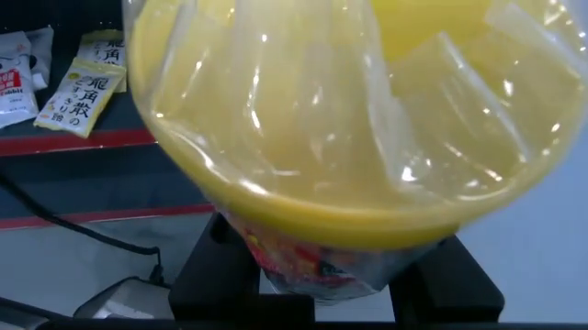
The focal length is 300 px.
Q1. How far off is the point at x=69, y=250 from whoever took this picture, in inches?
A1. 40.6 inches

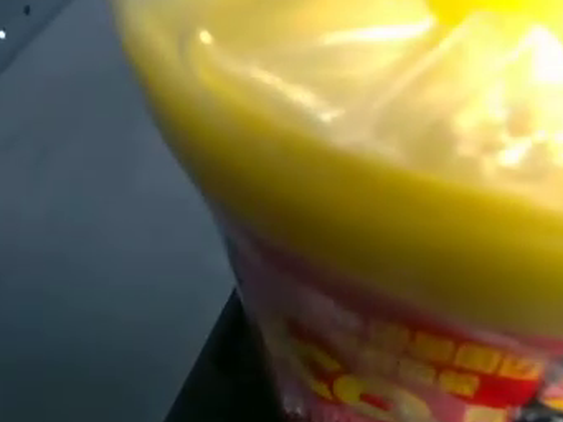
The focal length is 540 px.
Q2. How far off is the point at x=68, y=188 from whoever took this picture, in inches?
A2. 11.4 inches

